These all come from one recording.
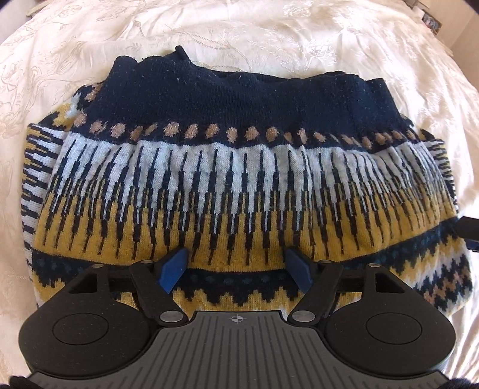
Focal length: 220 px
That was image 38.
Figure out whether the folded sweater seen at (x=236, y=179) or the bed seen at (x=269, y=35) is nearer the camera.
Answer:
folded sweater
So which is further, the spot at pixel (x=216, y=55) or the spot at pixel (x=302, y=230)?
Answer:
spot at pixel (x=216, y=55)
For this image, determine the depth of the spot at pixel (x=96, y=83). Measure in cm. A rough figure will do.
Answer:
15
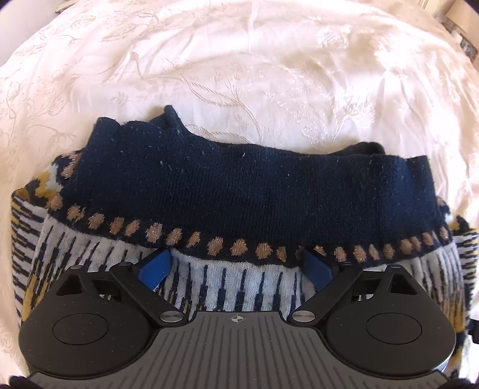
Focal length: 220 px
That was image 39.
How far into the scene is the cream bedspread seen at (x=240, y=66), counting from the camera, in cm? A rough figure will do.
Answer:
19
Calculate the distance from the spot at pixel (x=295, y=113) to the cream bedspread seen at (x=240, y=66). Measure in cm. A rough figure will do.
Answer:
8
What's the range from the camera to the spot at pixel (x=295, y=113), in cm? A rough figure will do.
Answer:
17
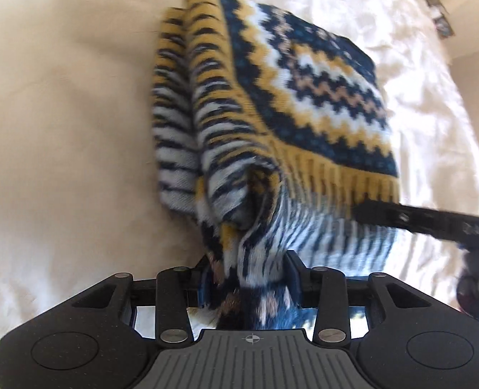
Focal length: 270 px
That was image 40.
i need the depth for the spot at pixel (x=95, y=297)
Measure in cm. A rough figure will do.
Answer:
8
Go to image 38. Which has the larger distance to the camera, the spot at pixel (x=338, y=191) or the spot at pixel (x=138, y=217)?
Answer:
spot at pixel (x=338, y=191)
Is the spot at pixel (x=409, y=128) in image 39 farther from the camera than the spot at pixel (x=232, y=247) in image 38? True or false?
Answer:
true
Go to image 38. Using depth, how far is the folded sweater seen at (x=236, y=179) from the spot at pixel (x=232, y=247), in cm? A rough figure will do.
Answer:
4
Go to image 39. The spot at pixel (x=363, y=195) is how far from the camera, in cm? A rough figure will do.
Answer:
14
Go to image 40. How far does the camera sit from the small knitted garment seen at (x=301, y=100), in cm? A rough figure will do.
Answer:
16
